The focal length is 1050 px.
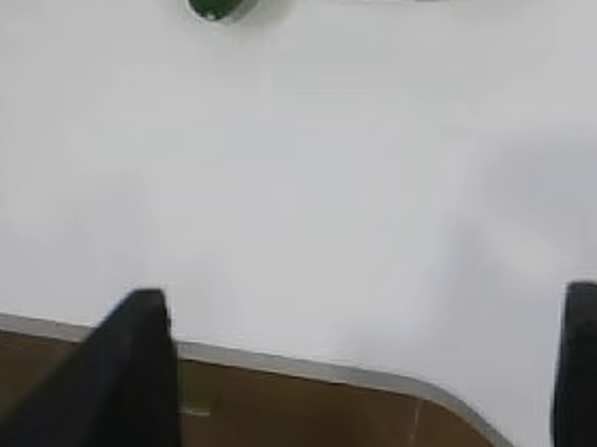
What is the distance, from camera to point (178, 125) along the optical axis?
43.7cm

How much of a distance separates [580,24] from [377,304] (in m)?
0.152

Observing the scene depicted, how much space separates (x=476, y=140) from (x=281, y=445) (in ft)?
2.461

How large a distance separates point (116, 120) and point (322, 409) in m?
0.719

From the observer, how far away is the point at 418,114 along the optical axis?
16.51 inches

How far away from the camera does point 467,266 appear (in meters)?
0.380

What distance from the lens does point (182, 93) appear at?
17.58 inches

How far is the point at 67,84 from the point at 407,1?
0.499ft

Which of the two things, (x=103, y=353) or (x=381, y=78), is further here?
(x=381, y=78)

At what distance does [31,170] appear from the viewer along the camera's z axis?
43.8cm

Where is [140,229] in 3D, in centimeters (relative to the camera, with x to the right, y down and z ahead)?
(-6.1, 0.2, 41.3)

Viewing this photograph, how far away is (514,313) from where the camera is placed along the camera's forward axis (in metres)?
0.367

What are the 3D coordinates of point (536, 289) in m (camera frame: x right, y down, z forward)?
(0.084, 0.024, 0.371)

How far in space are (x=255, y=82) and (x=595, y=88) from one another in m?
0.141

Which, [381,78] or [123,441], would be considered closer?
[123,441]

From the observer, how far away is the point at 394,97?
0.426m

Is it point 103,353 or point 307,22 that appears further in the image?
point 307,22

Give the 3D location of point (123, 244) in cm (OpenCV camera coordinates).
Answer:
(-6.7, 0.8, 41.1)

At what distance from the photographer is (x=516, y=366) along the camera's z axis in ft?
1.172

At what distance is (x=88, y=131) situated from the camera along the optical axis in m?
0.444

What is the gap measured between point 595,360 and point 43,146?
1.217 feet
